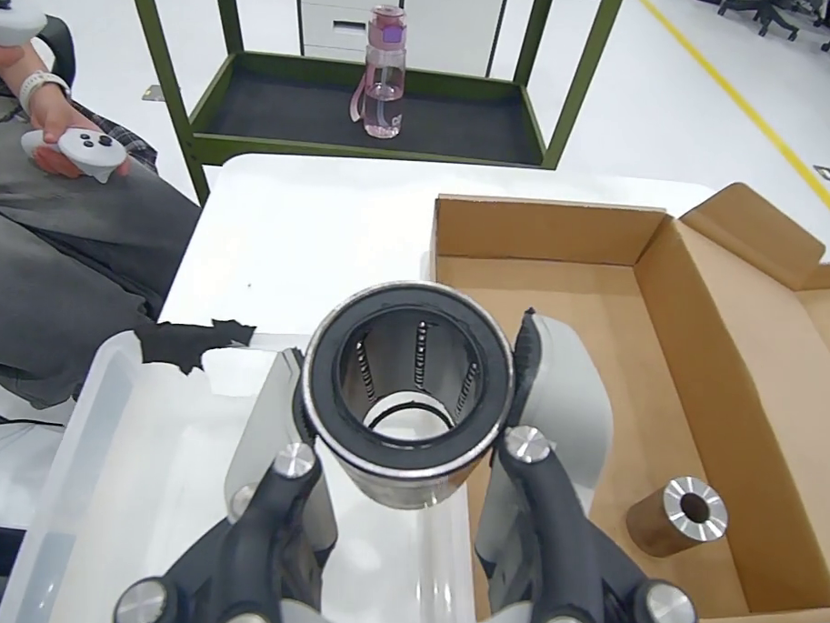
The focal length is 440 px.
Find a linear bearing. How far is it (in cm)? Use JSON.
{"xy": [403, 469], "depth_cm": 9.9}
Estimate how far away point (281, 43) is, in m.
2.015
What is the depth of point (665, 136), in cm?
183.4
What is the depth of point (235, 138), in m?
0.743
